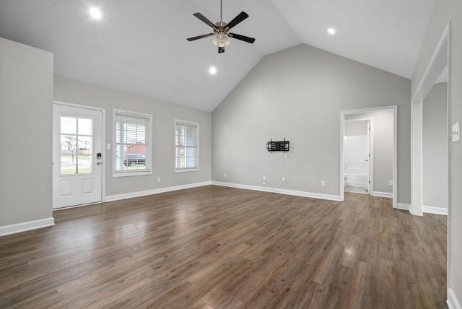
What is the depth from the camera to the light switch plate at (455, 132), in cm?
144.4
